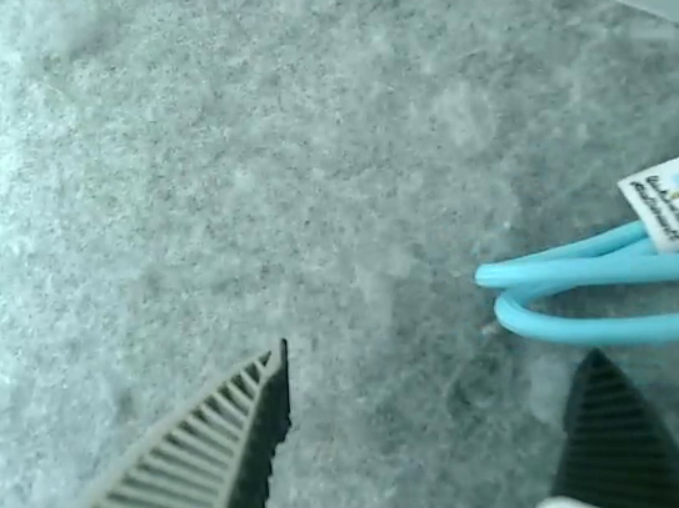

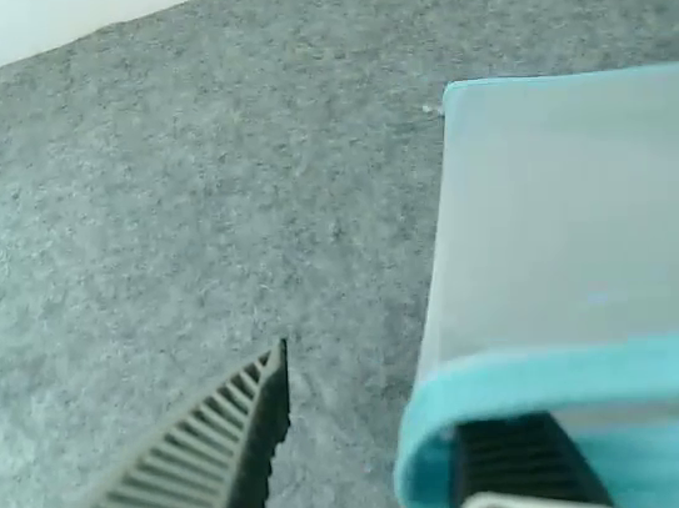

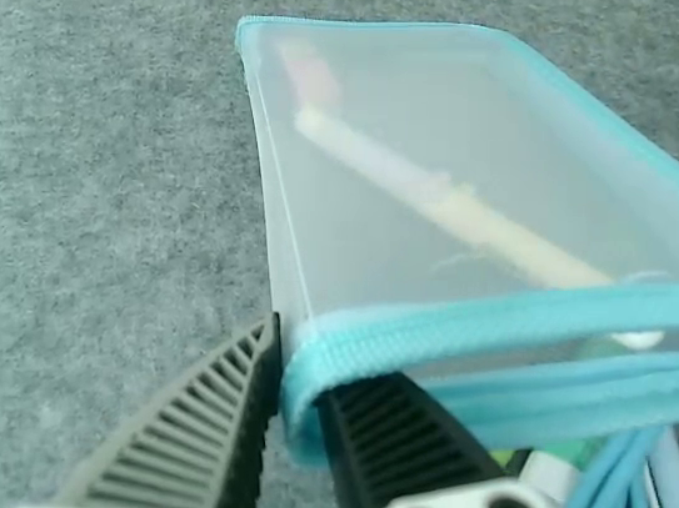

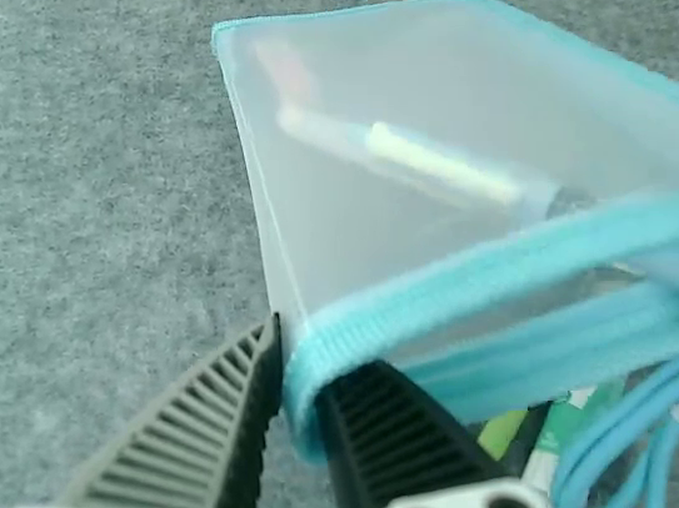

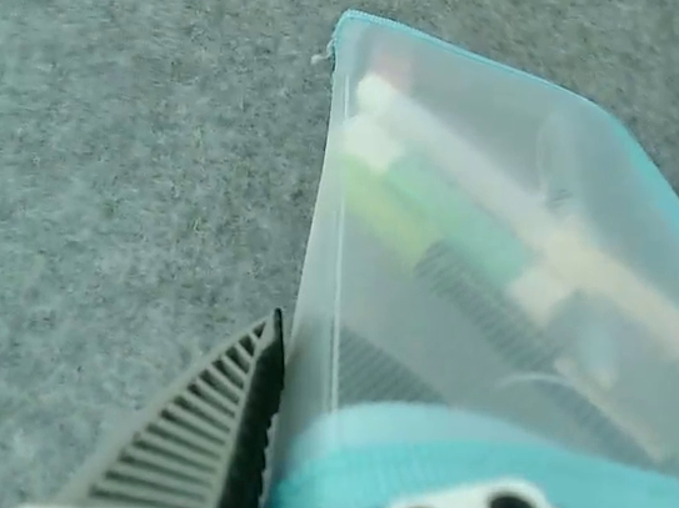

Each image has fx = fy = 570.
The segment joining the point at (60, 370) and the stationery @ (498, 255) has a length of 140 millimetres.
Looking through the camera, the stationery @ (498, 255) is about 185 millimetres away.
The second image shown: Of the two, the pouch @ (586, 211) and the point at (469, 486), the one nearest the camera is the point at (469, 486).
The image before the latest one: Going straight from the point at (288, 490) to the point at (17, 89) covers 185 millimetres.
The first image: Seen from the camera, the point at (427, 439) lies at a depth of 150 millimetres.
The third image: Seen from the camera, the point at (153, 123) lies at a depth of 224 millimetres.
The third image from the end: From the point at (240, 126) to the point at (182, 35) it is 54 millimetres.
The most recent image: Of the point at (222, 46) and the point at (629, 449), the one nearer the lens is the point at (629, 449).
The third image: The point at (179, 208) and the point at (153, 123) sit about 42 millimetres from each other.
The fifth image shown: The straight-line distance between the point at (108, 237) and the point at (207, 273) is 32 millimetres.
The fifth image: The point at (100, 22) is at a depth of 199 millimetres.
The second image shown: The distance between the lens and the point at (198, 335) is 219 millimetres.
